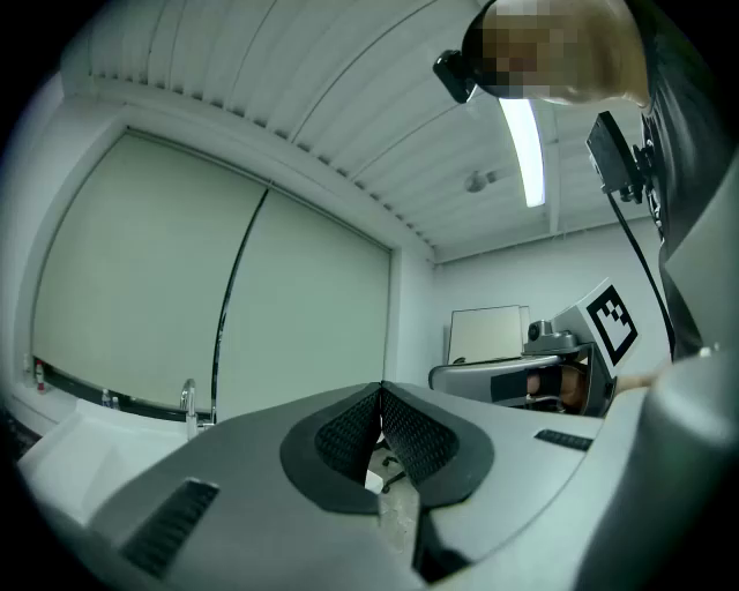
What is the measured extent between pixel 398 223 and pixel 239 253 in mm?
1988

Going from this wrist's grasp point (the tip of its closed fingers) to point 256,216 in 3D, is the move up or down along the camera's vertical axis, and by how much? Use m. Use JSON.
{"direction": "up", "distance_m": 0.785}

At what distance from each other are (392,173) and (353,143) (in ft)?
1.696

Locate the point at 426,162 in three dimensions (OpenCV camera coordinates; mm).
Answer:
(518, -1363, 1490)

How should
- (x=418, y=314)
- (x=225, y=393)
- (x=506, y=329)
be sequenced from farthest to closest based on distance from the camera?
(x=418, y=314)
(x=506, y=329)
(x=225, y=393)

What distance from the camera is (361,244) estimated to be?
2.220 m

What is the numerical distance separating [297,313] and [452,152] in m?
2.138

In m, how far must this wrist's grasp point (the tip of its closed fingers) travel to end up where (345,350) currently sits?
1.830

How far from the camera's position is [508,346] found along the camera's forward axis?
5.670 feet

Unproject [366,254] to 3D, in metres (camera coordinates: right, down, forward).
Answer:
(-0.117, -0.541, 2.247)

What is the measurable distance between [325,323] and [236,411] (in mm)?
1113

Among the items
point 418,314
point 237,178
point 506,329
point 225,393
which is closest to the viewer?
point 225,393

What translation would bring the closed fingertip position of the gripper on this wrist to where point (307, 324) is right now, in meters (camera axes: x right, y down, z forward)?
(-0.649, 0.223, 1.471)

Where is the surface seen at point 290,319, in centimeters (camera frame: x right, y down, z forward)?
(-76.6, 21.1, 147.7)

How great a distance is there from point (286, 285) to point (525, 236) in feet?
10.230

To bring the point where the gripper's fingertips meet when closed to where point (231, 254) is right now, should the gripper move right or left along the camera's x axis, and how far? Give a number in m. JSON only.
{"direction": "left", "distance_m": 1.188}

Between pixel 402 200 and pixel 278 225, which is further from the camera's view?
pixel 402 200

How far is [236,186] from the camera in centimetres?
120.6

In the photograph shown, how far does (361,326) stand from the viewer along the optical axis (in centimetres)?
203.0

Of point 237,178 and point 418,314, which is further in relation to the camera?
point 418,314

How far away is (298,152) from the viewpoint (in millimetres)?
1377

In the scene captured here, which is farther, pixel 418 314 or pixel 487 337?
pixel 418 314

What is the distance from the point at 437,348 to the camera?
2682 millimetres

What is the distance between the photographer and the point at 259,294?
4.316 ft

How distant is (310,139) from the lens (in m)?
1.298

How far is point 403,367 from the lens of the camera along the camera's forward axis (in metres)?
2.136

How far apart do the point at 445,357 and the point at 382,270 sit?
1645mm
